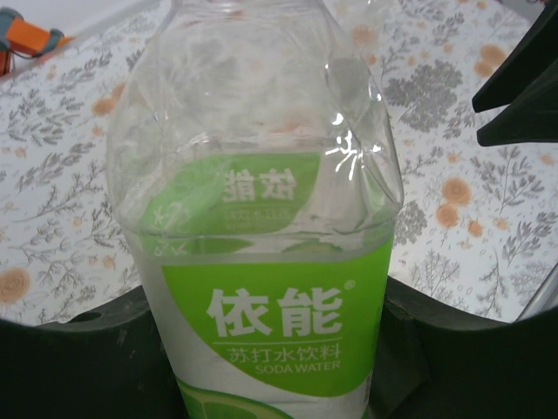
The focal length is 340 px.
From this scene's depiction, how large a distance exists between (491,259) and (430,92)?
267mm

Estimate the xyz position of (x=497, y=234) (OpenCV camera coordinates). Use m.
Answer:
(0.289, 0.031, 0.441)

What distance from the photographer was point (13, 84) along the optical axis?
1.608 ft

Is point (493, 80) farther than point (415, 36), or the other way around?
point (415, 36)

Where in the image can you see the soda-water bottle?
[271, 263]

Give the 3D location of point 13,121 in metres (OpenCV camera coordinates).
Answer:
(-0.362, -0.122, 0.466)

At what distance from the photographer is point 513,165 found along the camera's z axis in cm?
48.3

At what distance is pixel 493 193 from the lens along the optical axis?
18.27 inches

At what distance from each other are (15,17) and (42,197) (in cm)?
27.4

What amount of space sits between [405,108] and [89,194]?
0.460 metres

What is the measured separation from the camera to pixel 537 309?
0.406 meters

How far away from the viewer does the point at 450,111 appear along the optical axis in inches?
20.24

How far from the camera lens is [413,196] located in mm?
455

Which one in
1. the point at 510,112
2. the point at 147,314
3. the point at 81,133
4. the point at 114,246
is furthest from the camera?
the point at 81,133

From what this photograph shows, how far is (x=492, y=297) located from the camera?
0.409 metres

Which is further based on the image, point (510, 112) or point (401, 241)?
point (401, 241)

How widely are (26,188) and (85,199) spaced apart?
77 mm

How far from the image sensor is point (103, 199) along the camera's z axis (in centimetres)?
43.0
